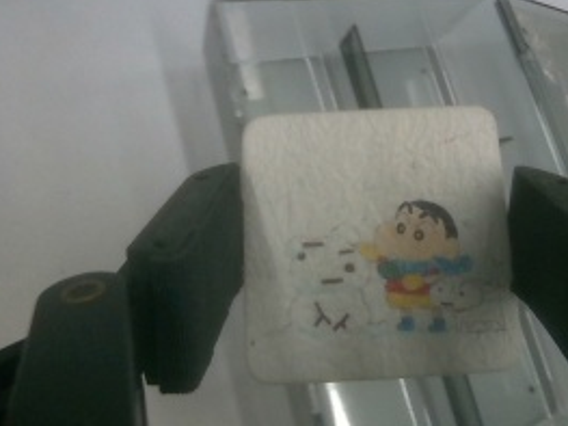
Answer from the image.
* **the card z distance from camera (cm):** 9
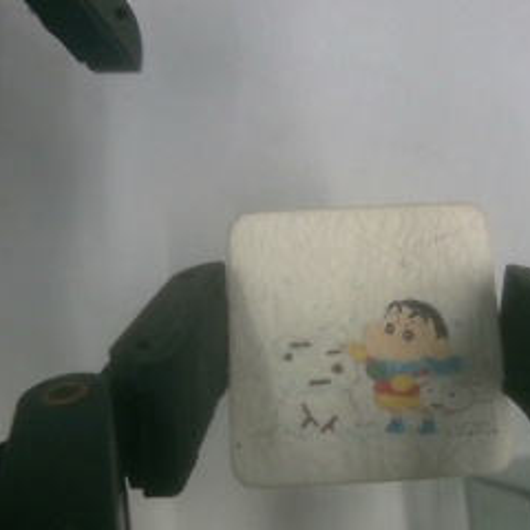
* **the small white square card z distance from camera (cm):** 9
